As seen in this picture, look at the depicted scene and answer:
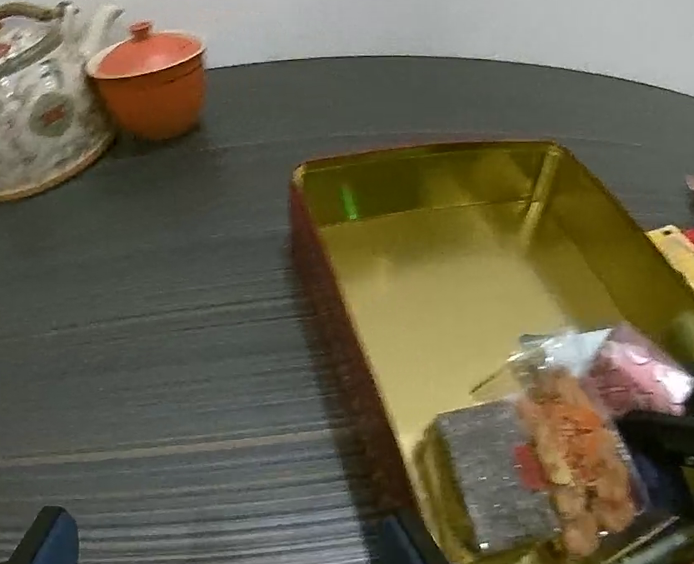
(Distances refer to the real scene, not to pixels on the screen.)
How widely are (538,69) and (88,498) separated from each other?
0.56 m

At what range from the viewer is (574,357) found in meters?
0.22

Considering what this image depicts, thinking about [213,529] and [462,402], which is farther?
[462,402]

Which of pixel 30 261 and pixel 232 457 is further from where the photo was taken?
pixel 30 261

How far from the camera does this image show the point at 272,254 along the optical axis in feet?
0.93

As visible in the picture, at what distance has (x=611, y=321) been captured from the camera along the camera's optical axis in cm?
26.5

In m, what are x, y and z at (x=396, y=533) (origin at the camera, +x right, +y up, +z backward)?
(0.013, -0.054, -0.104)

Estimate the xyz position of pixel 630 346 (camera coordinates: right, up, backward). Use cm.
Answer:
(12.0, -2.0, -19.1)

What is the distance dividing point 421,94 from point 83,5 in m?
0.31

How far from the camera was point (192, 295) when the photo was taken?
258 mm

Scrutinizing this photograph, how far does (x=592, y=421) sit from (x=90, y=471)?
21.0cm

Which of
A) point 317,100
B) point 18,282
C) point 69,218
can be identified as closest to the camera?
point 18,282

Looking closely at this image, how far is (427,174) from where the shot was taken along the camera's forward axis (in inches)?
11.39

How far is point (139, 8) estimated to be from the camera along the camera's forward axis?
396 millimetres

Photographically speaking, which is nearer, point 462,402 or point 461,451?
point 461,451

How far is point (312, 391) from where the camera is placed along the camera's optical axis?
22.3 cm

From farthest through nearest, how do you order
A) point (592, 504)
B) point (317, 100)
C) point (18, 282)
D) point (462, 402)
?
1. point (317, 100)
2. point (18, 282)
3. point (462, 402)
4. point (592, 504)

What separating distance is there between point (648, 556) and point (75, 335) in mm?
291

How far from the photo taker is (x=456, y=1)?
45.6 cm

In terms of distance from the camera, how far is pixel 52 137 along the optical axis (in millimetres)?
305

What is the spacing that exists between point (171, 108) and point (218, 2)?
15.5 centimetres

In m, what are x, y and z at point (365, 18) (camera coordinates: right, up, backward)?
(0.031, 0.256, -0.456)

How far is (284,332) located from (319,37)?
0.34 meters
